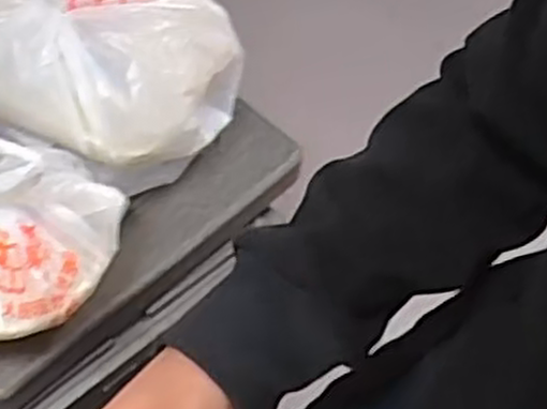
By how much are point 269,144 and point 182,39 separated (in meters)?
0.153

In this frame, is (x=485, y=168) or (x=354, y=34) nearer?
(x=485, y=168)

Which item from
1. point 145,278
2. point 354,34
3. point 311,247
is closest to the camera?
point 311,247

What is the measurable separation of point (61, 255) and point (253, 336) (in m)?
0.285

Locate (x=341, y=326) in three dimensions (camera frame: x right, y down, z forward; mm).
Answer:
(32, 59, 414)

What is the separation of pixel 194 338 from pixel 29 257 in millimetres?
262

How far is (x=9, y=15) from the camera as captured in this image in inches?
26.96

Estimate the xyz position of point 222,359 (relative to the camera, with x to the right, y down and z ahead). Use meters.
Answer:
(-0.025, 0.074, 0.401)

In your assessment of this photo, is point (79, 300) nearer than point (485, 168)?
No

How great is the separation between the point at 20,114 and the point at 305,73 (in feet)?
4.301

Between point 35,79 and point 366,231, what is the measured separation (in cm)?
38.2

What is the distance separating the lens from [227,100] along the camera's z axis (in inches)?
30.08

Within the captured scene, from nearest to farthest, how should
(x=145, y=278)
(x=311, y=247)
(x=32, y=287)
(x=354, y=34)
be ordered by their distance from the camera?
(x=311, y=247)
(x=32, y=287)
(x=145, y=278)
(x=354, y=34)

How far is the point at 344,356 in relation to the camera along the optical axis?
0.420 meters

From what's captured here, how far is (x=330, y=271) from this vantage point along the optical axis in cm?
40.5

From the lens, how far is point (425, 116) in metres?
0.435

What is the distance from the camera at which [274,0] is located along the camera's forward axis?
1.937m

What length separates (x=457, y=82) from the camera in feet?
1.423

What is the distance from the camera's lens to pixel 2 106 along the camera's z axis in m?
0.699

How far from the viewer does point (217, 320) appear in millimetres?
418

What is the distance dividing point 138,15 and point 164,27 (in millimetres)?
26

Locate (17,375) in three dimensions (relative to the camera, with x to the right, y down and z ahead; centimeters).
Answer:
(-20.9, 14.0, 66.4)

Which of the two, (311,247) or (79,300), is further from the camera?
(79,300)
